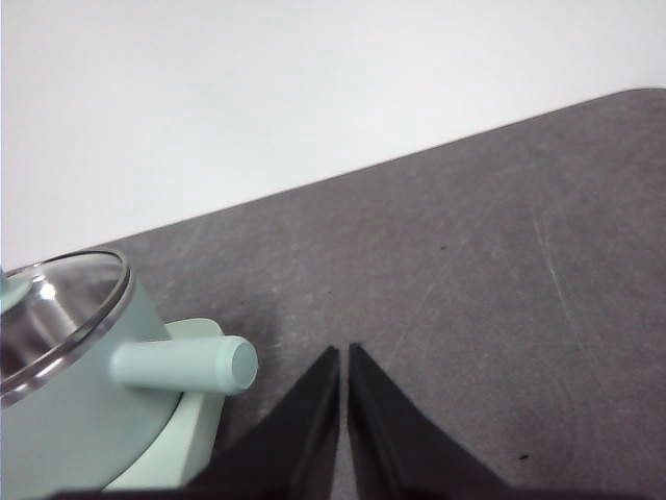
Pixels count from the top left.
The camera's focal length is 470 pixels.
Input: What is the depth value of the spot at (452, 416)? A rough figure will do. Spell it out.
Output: Thirty-two centimetres
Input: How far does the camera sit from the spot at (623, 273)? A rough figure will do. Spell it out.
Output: Thirty-eight centimetres
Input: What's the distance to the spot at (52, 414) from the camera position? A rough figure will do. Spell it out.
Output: Twenty-five centimetres
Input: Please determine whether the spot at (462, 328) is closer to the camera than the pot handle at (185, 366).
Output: Nope
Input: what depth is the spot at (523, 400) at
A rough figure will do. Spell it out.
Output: Thirty-one centimetres
